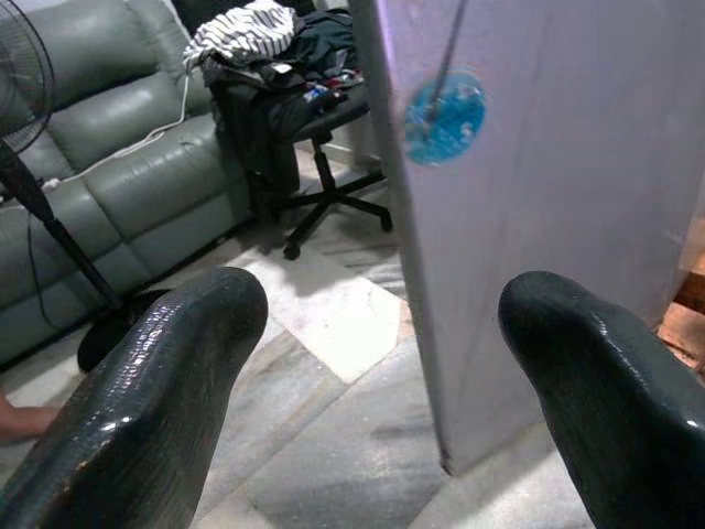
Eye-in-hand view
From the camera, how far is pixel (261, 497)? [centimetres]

90.0 centimetres

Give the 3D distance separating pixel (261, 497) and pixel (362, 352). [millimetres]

399 millimetres

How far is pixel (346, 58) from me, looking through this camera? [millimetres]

1340 millimetres

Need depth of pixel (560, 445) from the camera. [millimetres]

86 millimetres

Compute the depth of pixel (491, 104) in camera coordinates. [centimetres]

35.5 centimetres

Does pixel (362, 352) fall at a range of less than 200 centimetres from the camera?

Yes

